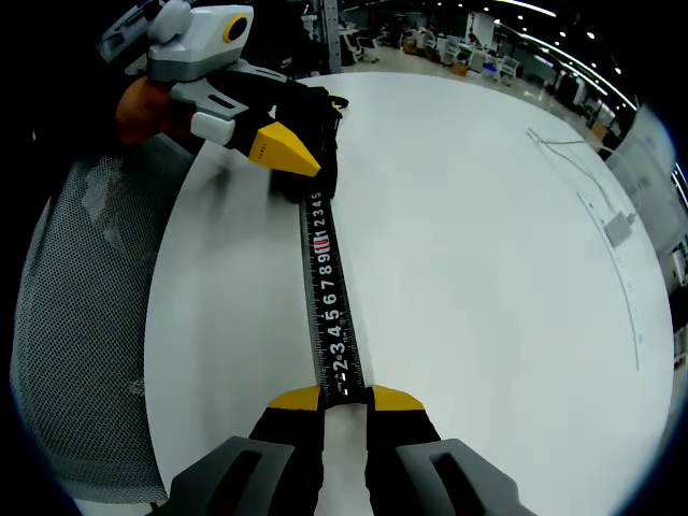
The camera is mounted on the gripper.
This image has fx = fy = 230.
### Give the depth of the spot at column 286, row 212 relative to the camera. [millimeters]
182 mm

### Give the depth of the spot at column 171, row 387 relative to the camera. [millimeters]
121 mm

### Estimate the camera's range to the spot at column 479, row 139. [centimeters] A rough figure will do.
21 cm

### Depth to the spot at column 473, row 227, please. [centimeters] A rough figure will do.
16 cm

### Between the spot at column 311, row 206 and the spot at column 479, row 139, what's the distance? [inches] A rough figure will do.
9 in

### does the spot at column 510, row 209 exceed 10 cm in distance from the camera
yes

